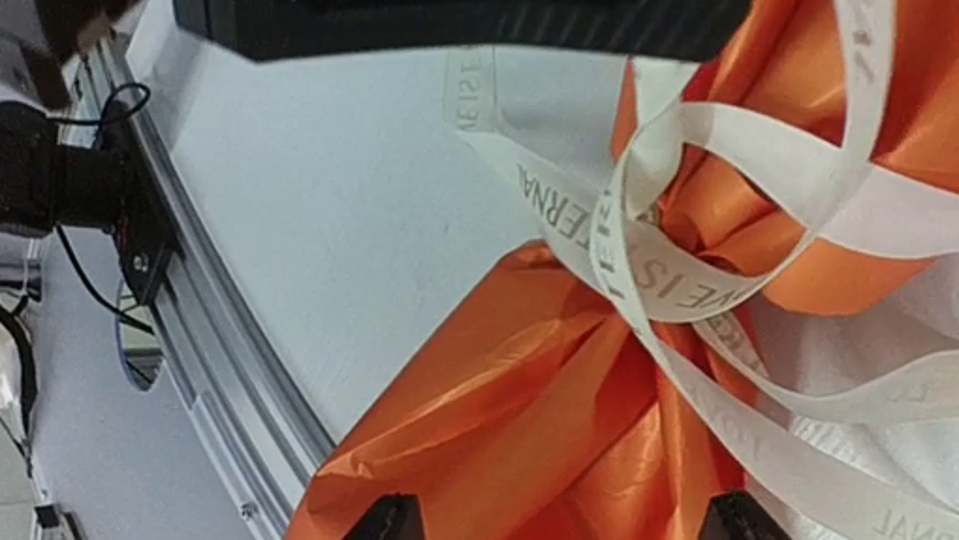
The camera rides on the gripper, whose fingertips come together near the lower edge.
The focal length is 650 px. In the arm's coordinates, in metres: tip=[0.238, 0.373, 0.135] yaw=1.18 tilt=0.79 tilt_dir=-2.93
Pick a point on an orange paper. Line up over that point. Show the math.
Orange paper: pixel (563, 471)
Spot straight below the gripper: (714, 432)
Error right in the picture ≈ -0.032 m
Error up in the picture ≈ -0.008 m
Picture right, in the arm's axes = (cos(yaw), sin(yaw)) = (cos(1.18), sin(1.18)) = (0.381, 0.925)
Picture up, in the arm's axes = (-sin(yaw), cos(yaw)) = (-0.925, 0.381)
Move = error right · picture right + error up · picture up = -0.032 · (0.381, 0.925) + (-0.008) · (-0.925, 0.381) = (-0.005, -0.033) m
Target = tip + move = (0.238, 0.373) + (-0.005, -0.033) = (0.233, 0.340) m
Distance to move = √((-0.005)² + (-0.033)²) = 0.033 m
Already lined up (within 0.02 m)? 0.033 ≥ 0.02, so no
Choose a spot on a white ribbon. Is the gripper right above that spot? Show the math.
White ribbon: pixel (847, 202)
Spot straight below the gripper: (714, 432)
Error right in the picture ≈ 0.039 m
Error up in the picture ≈ 0.056 m
Picture right, in the arm's axes = (cos(yaw), sin(yaw)) = (cos(1.18), sin(1.18)) = (0.381, 0.925)
Picture up, in the arm's axes = (-sin(yaw), cos(yaw)) = (-0.925, 0.381)
Move = error right · picture right + error up · picture up = 0.039 · (0.381, 0.925) + 0.056 · (-0.925, 0.381) = (-0.037, 0.057) m
Target = tip + move = (0.238, 0.373) + (-0.037, 0.057) = (0.201, 0.430) m
Distance to move = √((-0.037)² + 0.057²) = 0.068 m
Lined up (within 0.02 m)? 0.068 ≥ 0.02, so no
